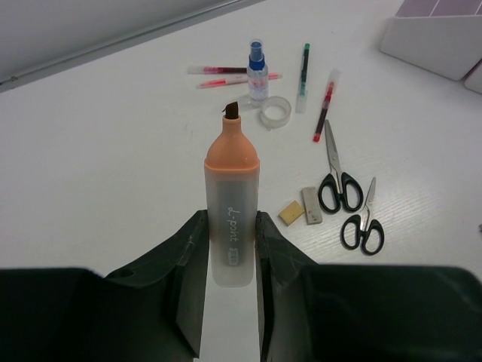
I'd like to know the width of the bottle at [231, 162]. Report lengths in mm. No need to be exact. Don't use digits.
Twenty-three millimetres
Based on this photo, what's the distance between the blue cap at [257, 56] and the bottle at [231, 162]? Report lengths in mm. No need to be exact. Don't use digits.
Three hundred twenty-seven millimetres
